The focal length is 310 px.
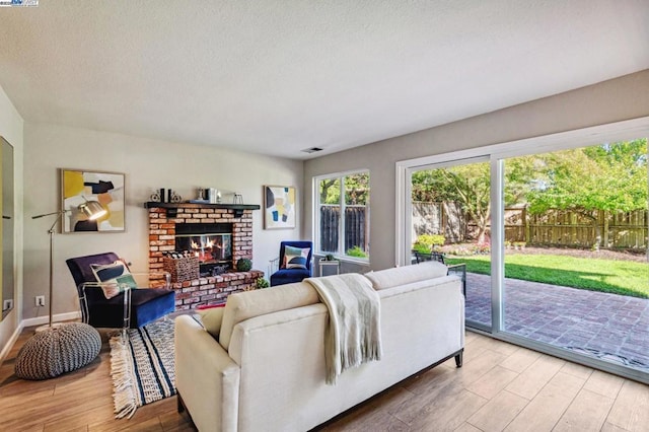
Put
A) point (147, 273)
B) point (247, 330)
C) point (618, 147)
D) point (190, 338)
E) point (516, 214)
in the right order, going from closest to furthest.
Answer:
1. point (247, 330)
2. point (190, 338)
3. point (618, 147)
4. point (516, 214)
5. point (147, 273)

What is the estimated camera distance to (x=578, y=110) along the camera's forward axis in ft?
9.13

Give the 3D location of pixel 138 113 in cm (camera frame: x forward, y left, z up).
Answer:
(340, 202, 112)

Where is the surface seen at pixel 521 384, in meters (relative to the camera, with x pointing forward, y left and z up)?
(2.41, -1.52, -1.30)

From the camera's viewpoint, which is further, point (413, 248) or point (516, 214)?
point (413, 248)

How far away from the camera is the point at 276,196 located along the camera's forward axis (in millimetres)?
5762

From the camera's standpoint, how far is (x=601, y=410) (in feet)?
6.91

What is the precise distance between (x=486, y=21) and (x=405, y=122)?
6.22ft

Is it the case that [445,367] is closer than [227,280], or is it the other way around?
[445,367]

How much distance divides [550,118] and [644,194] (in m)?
0.97

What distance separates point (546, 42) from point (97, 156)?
491 cm

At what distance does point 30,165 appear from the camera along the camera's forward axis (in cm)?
372

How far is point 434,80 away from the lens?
8.58 feet

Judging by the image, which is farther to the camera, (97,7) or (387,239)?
(387,239)

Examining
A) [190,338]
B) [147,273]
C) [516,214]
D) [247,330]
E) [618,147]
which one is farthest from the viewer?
[147,273]

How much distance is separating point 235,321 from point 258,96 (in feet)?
7.12

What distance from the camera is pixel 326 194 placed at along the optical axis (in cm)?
588

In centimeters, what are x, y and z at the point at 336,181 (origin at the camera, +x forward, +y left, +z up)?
(565, -21, 63)

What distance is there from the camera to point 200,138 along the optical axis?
14.7ft

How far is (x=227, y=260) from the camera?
525cm

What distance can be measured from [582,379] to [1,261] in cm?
497

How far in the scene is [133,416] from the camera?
6.63ft

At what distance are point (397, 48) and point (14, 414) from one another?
3.51m
